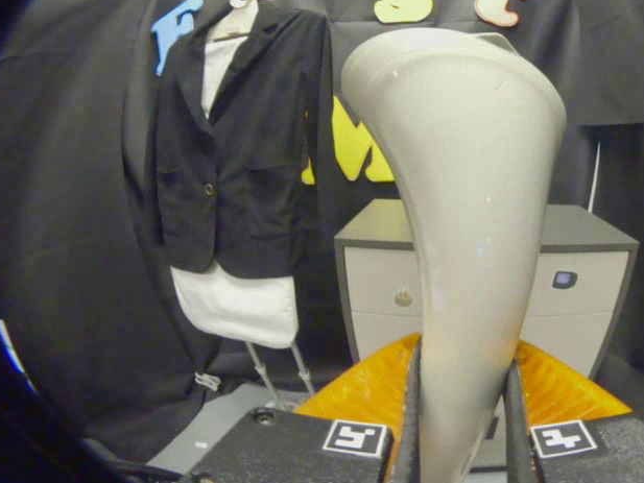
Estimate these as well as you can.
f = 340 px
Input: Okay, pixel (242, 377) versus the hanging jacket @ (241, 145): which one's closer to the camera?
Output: The hanging jacket @ (241, 145).
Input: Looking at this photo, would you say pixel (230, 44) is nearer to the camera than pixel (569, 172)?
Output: Yes.
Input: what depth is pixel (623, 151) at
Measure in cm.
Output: 60.6 cm.
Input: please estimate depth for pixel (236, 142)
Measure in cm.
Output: 64.1 cm.
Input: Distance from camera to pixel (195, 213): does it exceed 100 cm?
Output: No.
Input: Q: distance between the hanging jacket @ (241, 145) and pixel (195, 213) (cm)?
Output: 19.2 cm.
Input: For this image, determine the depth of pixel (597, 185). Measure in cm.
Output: 76.7 cm.
